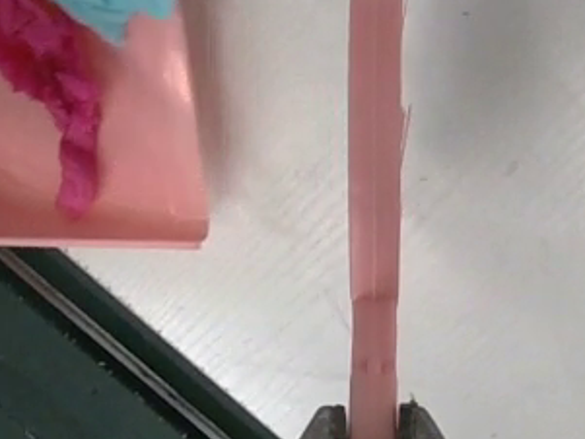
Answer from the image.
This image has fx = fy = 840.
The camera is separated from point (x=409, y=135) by 32.9 cm.
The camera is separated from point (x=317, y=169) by 34.5 cm.
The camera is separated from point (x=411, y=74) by 32.2 cm.
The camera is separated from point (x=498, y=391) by 35.3 cm.
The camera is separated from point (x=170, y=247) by 35.5 cm.
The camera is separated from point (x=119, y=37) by 34.2 cm.
